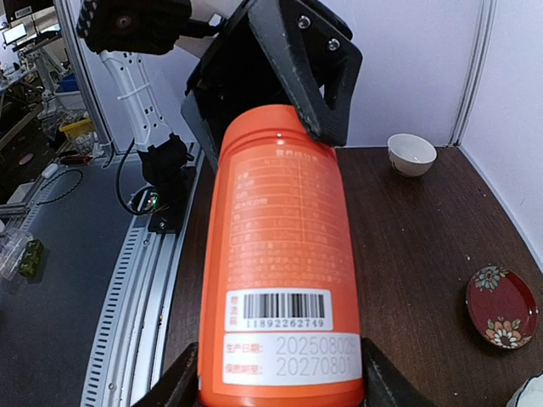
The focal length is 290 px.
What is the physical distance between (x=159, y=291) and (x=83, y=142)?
620mm

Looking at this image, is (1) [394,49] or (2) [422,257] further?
(1) [394,49]

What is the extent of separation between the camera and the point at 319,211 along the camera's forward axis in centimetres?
8.3

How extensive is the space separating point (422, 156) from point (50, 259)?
868 millimetres

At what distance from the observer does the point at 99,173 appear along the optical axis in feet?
2.254

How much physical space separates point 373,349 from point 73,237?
65.3 centimetres

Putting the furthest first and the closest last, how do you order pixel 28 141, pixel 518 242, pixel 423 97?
pixel 28 141 > pixel 423 97 > pixel 518 242

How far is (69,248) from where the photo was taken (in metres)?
0.502

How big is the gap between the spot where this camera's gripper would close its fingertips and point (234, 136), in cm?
8.1

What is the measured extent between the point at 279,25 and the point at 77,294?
21.44 inches

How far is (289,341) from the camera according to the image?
0.062 metres

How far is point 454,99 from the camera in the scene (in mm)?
669

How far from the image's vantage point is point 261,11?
0.113 metres

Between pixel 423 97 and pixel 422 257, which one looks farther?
pixel 423 97

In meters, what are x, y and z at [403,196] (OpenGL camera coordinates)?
(0.271, 0.011, -0.571)

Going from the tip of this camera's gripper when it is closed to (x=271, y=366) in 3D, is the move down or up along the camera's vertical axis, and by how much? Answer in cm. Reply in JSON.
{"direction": "up", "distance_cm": 1.7}

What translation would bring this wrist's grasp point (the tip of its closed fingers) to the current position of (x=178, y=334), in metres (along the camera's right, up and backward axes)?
(-0.147, -0.145, -0.292)

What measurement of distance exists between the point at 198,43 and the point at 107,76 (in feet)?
2.029

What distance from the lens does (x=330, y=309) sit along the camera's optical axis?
0.069 meters

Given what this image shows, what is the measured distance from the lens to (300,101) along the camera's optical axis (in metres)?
0.102

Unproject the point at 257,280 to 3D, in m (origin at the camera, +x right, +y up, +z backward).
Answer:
(-0.005, -0.020, -0.070)

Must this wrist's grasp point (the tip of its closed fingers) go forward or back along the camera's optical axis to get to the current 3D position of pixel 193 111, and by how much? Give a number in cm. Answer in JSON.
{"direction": "forward", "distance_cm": 6.4}

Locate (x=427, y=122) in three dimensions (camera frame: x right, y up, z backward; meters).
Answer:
(0.431, 0.224, -0.721)

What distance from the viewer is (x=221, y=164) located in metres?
0.104

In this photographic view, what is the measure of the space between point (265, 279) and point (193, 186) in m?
0.587

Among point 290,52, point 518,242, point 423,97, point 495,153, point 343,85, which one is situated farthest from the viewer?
point 423,97

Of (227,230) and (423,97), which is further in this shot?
(423,97)
